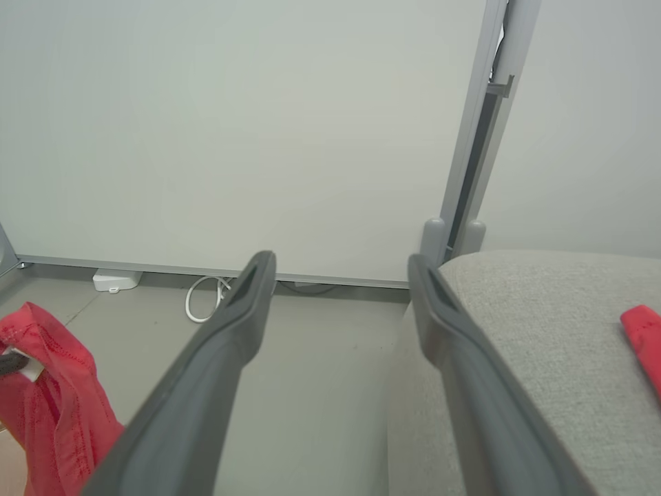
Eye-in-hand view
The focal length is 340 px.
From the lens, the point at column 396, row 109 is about 0.553 metres away.
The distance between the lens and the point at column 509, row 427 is 0.055 metres.
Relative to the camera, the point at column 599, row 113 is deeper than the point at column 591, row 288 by 0.232 metres.
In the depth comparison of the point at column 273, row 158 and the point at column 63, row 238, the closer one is the point at column 273, row 158.
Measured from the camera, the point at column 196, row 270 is 0.764 metres away.
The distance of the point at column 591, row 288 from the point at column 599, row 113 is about 0.405 metres.
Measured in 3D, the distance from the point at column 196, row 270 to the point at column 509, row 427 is 0.782 metres.
